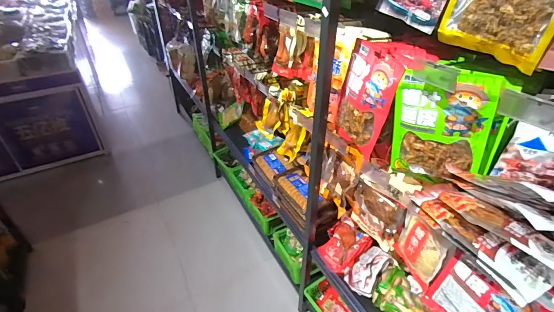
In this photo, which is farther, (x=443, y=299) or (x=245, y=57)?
(x=245, y=57)

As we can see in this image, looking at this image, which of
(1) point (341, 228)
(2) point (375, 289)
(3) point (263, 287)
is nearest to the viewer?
(2) point (375, 289)

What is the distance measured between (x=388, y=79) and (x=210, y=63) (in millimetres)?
1506

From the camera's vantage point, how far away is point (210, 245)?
2091 millimetres

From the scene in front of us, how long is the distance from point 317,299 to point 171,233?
1.19 meters

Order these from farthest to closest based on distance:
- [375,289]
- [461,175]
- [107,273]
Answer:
[107,273] → [375,289] → [461,175]

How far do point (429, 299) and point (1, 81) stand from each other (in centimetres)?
279.8

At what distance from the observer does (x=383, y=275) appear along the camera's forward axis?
1080 millimetres

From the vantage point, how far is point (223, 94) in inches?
85.41

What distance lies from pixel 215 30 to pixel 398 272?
1.57m

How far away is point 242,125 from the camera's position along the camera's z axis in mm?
1878

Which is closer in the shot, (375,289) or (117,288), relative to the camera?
(375,289)

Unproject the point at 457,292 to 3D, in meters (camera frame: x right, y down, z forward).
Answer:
(0.432, 0.327, 0.734)

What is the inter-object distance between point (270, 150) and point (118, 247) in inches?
54.27

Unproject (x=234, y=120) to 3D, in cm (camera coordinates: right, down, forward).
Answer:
(-27.9, -23.1, 199.8)

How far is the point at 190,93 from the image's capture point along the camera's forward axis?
2.26m

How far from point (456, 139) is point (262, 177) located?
1.00m

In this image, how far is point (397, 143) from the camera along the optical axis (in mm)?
746

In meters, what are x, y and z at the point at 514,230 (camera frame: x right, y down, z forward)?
(0.398, 0.125, 0.514)

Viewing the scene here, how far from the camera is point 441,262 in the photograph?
76.9 centimetres

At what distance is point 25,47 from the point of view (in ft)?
5.75

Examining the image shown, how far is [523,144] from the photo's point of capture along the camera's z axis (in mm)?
624
